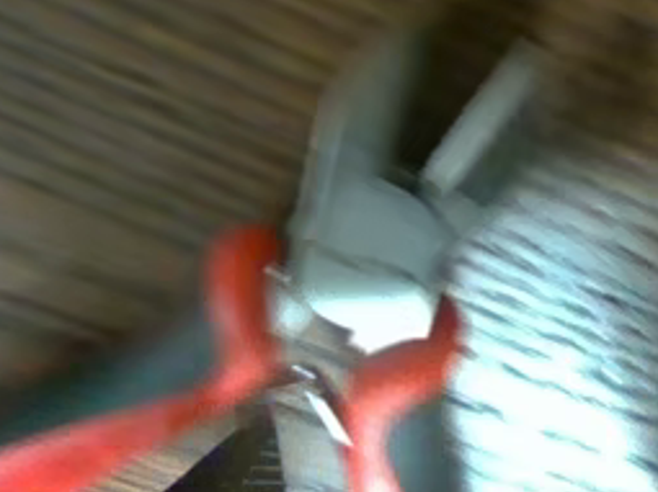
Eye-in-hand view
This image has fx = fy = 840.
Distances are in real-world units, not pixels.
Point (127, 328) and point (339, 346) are 1 inch apart.
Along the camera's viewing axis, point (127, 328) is 4 inches out.
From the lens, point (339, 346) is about 3 inches away.
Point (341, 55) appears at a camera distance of 3 inches.
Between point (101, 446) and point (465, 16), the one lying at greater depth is point (101, 446).
